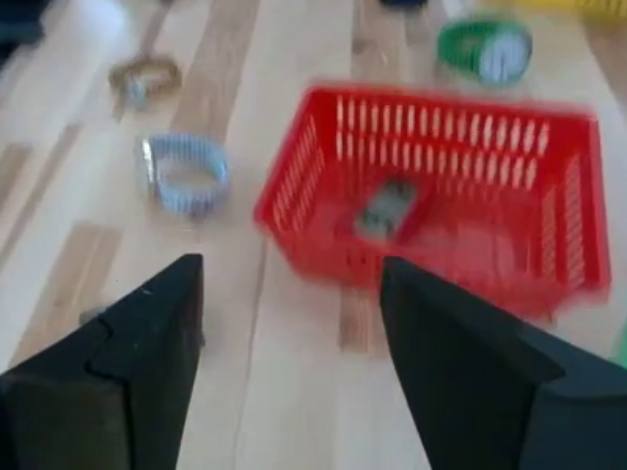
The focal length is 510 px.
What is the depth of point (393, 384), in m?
0.243
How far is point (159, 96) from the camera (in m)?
0.410
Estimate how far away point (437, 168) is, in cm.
31.3
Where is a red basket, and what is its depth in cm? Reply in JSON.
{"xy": [431, 203], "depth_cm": 30.5}
